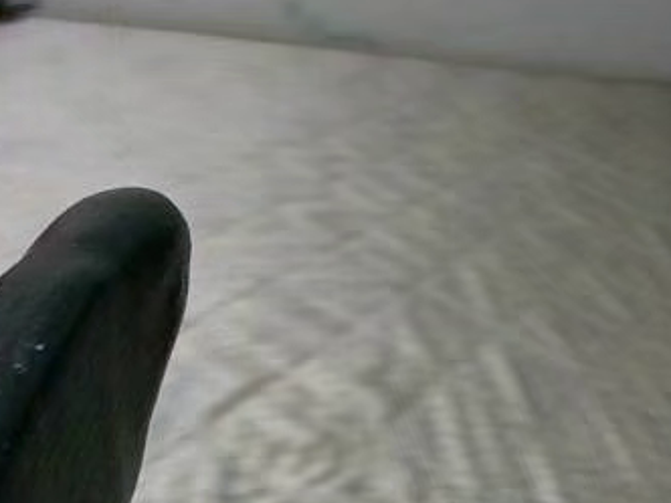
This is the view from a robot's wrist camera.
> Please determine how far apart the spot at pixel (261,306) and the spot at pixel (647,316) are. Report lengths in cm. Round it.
Straight line: 40cm.
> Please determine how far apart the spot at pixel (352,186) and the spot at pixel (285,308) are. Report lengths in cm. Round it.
Straight line: 24cm.
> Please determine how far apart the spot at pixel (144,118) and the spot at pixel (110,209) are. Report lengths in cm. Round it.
Straight line: 97cm.
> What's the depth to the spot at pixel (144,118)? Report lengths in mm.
Roughly 1032mm from the viewpoint.
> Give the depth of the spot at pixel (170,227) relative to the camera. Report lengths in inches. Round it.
About 4in.
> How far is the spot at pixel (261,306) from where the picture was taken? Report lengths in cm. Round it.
I'd estimate 76cm.
